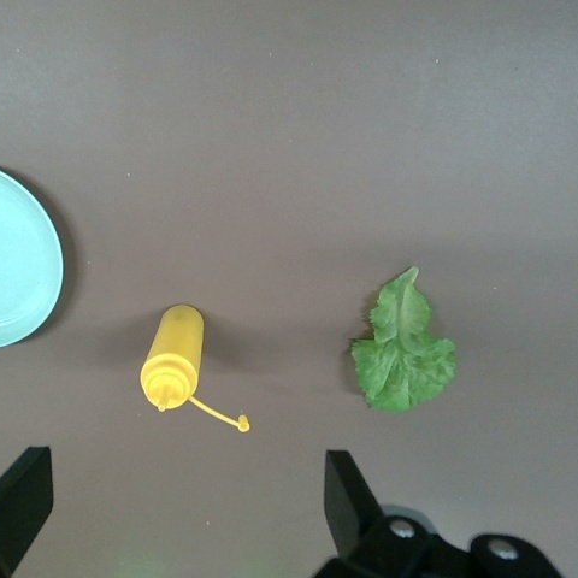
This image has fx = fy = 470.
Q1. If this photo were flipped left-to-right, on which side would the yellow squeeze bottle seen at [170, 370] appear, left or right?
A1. right

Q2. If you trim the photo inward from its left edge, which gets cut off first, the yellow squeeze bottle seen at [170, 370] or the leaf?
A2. the yellow squeeze bottle

